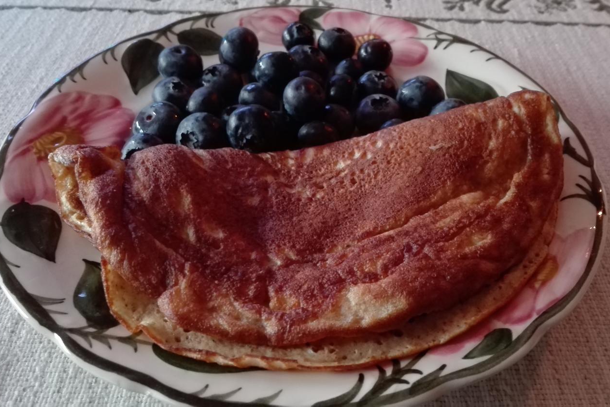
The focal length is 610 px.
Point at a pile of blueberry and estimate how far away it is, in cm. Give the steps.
Location: (281, 95)
Opposite edges: (139, 112), (461, 101)
Span in pixels = √((461 - 139)² + (112 - 101)²) = 322 px
True span ≈ 14.3 cm
Depth = focal length · true span / span in pixels = 610 · 14.3 / 322 = 27.1 cm
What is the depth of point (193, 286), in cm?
19.8
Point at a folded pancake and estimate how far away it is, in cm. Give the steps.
Location: (321, 228)
Opposite edges: (104, 257), (557, 199)
Span in pixels = √((557 - 104)² + (257 - 199)²) = 457 px
True span ≈ 16.0 cm
Depth = focal length · true span / span in pixels = 610 · 16.0 / 457 = 21.4 cm
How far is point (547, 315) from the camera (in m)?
0.200
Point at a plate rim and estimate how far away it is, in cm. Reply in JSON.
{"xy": [179, 396], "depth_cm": 18.1}
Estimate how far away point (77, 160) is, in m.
0.214
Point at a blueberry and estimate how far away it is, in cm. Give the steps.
Location: (202, 132)
Opposite edges: (177, 130), (227, 135)
Span in pixels = √((227 - 177)² + (135 - 130)²) = 50 px
True span ≈ 2.0 cm
Depth = focal length · true span / span in pixels = 610 · 2.0 / 50 = 24.4 cm
